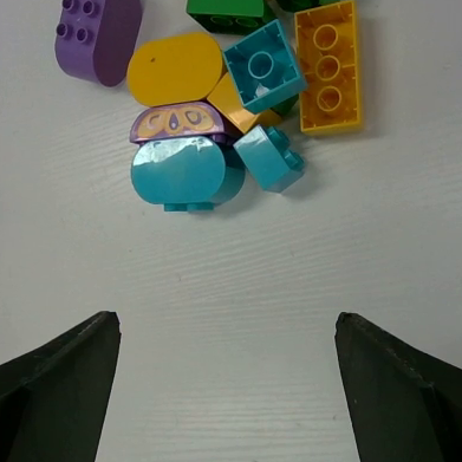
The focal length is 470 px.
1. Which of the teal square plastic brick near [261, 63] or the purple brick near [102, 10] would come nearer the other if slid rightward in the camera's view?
the purple brick
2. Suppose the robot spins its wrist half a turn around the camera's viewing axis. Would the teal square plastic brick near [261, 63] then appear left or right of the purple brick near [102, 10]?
left
